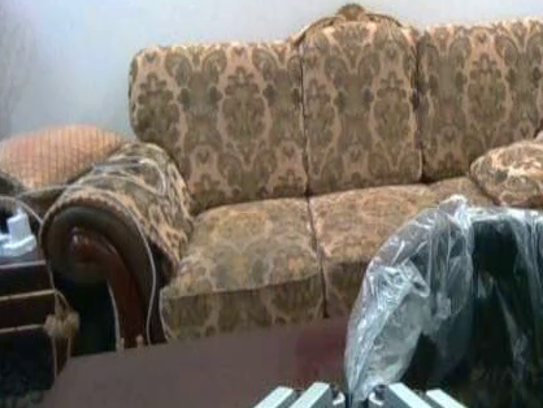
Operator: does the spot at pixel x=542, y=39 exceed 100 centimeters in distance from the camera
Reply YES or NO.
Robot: YES.
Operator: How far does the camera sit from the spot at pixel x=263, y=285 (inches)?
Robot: Close to 53.5 inches.
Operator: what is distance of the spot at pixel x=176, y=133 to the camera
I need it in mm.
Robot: The camera is 1880 millimeters from the spot at pixel x=176, y=133.
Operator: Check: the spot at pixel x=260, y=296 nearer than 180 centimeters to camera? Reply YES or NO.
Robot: YES.
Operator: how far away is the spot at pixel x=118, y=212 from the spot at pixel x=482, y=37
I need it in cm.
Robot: ~160.6 centimeters
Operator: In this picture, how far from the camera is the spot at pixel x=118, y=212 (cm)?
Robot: Roughly 137.4 centimeters.
